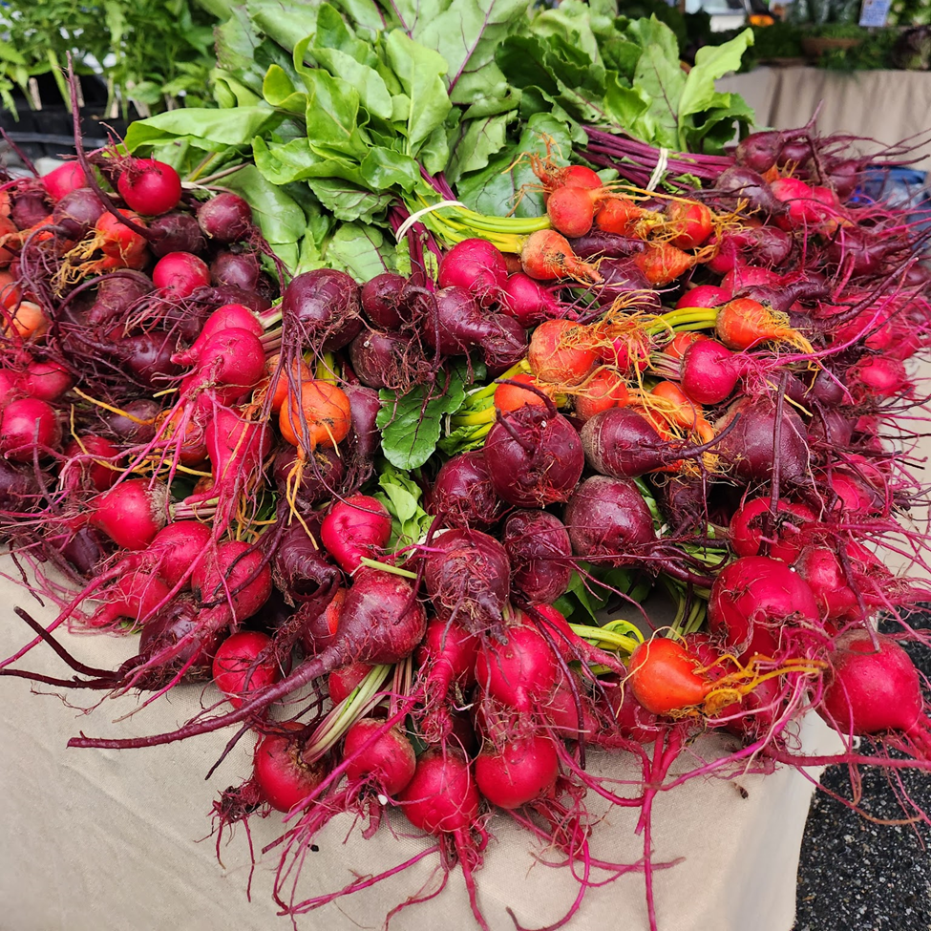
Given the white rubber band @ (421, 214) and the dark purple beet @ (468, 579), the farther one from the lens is the white rubber band.
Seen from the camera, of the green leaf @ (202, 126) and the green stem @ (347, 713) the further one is the green leaf.
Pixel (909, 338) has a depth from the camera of 89.1 centimeters.
